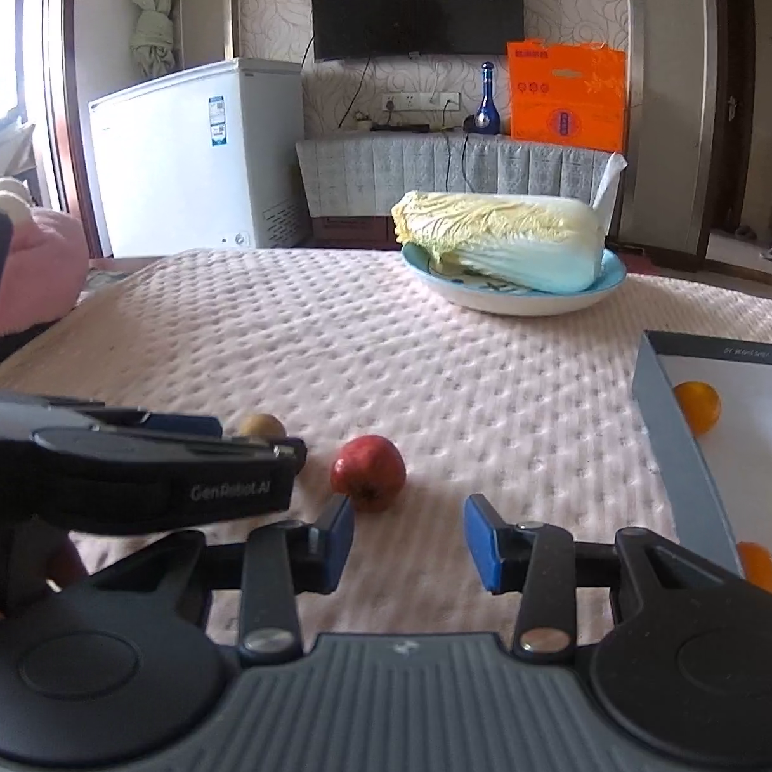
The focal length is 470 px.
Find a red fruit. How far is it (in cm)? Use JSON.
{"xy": [367, 471], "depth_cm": 19.4}
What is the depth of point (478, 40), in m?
1.52
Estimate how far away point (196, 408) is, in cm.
27.4
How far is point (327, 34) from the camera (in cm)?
162.3
